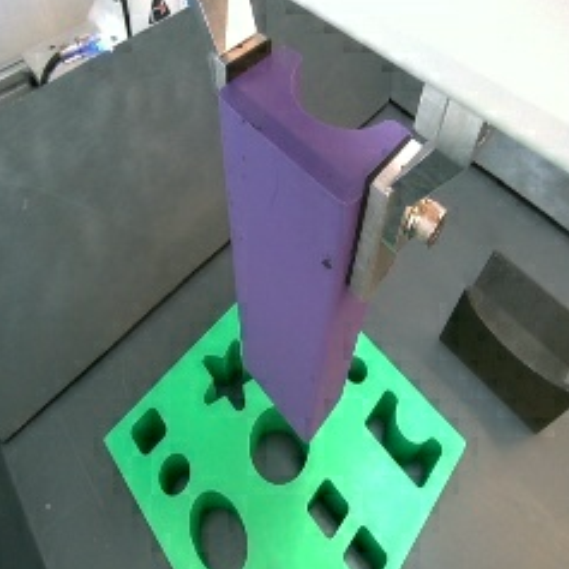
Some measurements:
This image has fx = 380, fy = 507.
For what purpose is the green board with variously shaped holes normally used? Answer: Sorting and inserting matching shapes
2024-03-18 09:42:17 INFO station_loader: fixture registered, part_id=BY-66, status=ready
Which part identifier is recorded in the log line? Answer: BY-66
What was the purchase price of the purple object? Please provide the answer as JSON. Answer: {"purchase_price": null, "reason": "The price cannot be determined from the photo."}
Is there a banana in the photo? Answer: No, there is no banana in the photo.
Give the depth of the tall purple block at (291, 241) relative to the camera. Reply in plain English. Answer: The camera sees the tall purple block at (291, 241) at a depth of 14.2 cm.
